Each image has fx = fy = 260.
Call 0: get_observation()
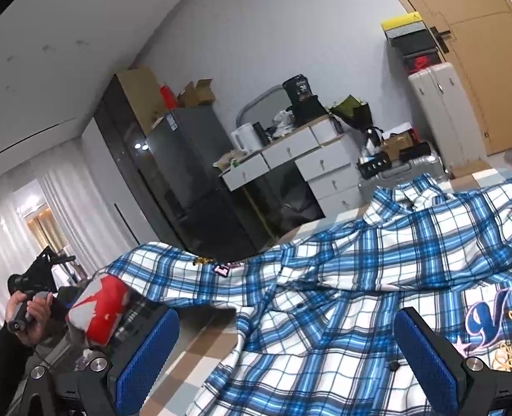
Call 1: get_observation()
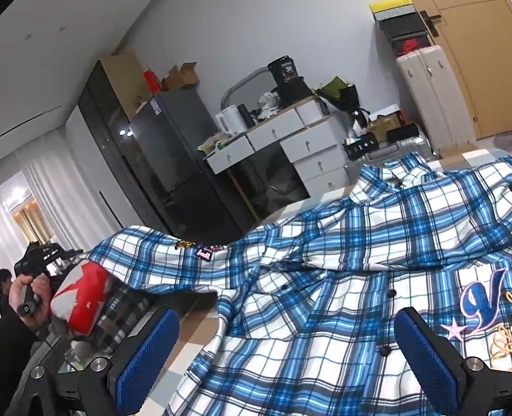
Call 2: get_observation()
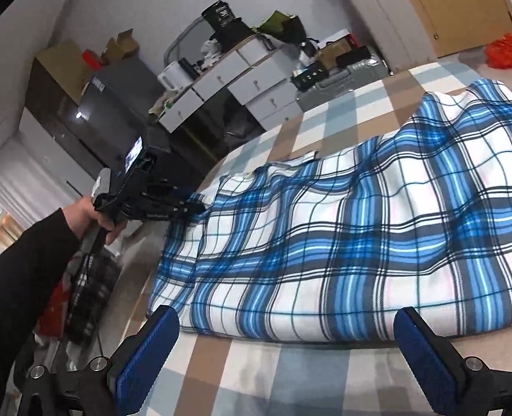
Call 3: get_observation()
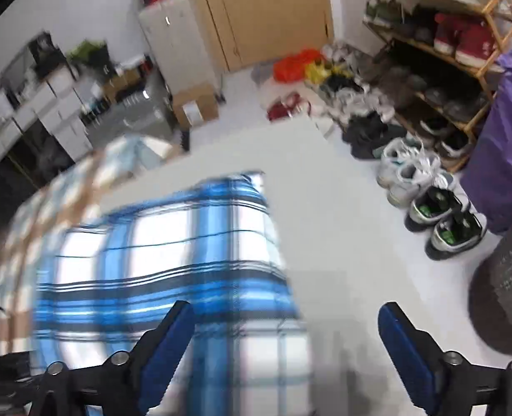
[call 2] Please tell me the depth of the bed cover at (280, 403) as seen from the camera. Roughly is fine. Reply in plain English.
The range from the camera to the bed cover at (280, 403) is 0.16 m.
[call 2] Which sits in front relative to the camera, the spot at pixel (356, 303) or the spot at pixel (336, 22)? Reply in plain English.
In the depth comparison of the spot at pixel (356, 303) and the spot at pixel (336, 22), the closer one is the spot at pixel (356, 303).
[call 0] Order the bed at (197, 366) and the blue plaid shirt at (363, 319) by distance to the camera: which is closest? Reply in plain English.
For the bed at (197, 366) versus the blue plaid shirt at (363, 319), closer to the camera is the blue plaid shirt.
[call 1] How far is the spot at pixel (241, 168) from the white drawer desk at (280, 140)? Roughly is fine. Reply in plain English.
In the real scene, the spot at pixel (241, 168) and the white drawer desk at (280, 140) are separated by 0.53 m, point to point.
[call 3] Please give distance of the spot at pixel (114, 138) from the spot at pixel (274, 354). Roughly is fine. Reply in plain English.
Measured point to point, the spot at pixel (114, 138) and the spot at pixel (274, 354) are 1.44 m apart.
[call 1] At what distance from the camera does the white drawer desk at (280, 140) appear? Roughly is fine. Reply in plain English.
Seen from the camera, the white drawer desk at (280, 140) lies at a depth of 1.62 m.
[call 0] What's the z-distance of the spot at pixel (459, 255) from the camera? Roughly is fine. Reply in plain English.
The spot at pixel (459, 255) lies at roughly 0.24 m from the camera.
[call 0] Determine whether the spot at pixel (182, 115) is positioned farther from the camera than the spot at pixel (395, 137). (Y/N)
Y.
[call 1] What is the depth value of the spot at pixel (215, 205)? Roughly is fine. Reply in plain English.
Relative to the camera, the spot at pixel (215, 205) sits at a depth of 2.08 m.
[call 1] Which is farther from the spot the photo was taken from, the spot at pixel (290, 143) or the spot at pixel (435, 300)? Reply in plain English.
Given the spot at pixel (290, 143) and the spot at pixel (435, 300), the farther one from the lens is the spot at pixel (290, 143).
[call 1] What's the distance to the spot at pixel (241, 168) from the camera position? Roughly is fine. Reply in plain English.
The spot at pixel (241, 168) is at a depth of 2.06 m.
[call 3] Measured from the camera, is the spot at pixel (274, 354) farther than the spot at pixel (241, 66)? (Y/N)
N.
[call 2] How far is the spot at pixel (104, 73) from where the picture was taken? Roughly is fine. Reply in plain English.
The depth at the spot at pixel (104, 73) is 1.50 m.
